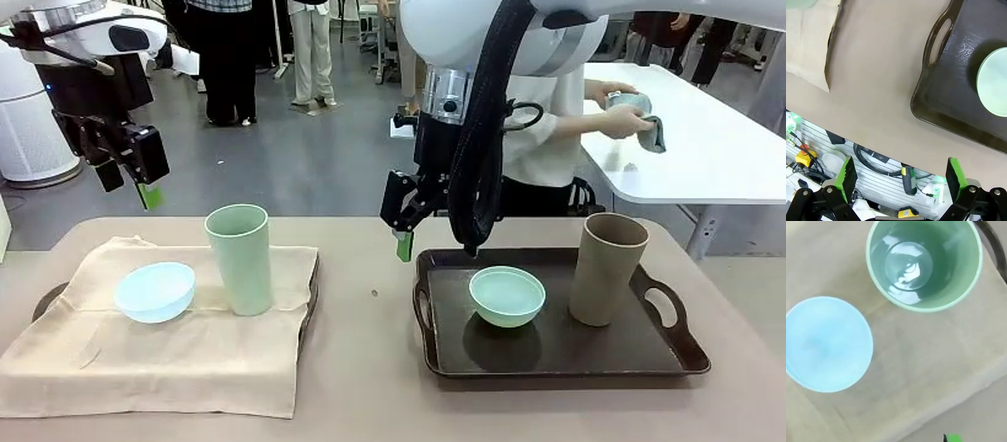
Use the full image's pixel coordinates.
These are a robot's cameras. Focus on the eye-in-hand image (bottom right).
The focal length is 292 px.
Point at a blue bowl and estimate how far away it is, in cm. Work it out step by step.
Position in the image: (825, 343)
Opposite edges: (825, 297), (825, 392)
Span in the image = 392 - 297 = 95 px
Physical span ~ 11.2 cm
Depth = focal length * physical span / span in the image = 292 * 11.2 / 95 = 34.4 cm
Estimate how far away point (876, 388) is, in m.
0.382
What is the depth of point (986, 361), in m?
0.383
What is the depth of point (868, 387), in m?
0.381
